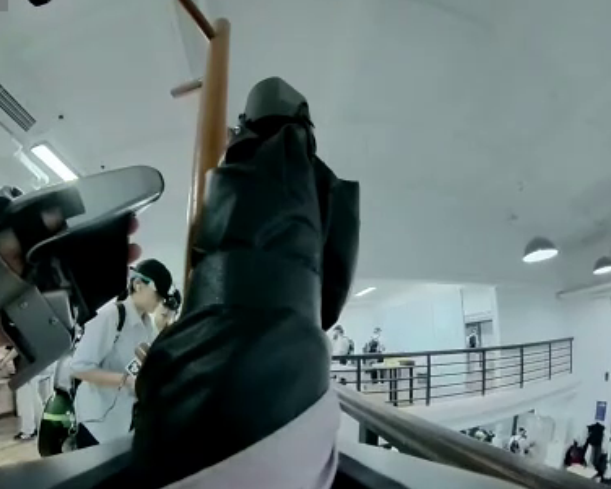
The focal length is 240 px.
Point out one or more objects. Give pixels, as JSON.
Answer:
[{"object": "umbrella", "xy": [254, 332]}]

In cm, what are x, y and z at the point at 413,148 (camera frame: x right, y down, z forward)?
(143.0, -127.2, 333.4)

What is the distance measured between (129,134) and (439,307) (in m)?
6.312

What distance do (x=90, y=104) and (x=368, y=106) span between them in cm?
289.0

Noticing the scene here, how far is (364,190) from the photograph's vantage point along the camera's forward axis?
3963 millimetres

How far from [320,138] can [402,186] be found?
157.0cm

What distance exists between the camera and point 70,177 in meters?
1.936

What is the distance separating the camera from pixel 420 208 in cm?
418.4

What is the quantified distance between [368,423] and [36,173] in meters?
3.375

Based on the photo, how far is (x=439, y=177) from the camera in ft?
12.503

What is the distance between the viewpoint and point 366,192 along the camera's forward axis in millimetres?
3983

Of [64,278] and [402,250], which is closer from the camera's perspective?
[64,278]

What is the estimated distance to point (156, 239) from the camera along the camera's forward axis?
4.262 metres

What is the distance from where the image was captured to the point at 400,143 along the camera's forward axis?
3262 mm

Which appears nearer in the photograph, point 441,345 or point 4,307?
point 4,307

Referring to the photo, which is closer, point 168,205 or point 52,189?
point 52,189

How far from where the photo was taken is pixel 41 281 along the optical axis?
0.101 metres

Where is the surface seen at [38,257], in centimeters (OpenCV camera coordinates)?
(-16.1, -0.4, 9.7)
